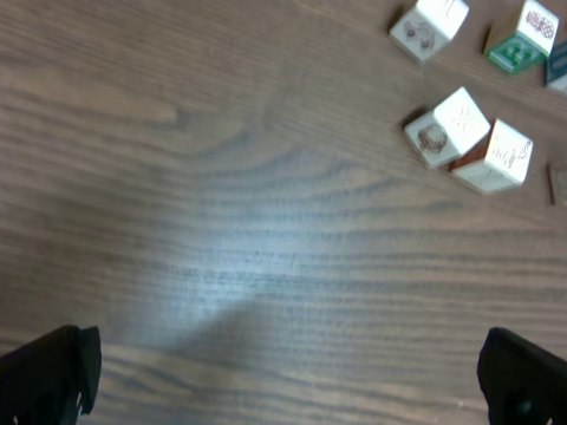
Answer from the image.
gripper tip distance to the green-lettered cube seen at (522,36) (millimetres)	273
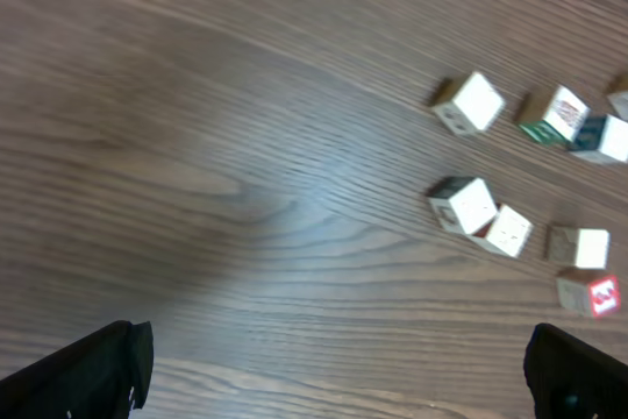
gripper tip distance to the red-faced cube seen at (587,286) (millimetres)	300
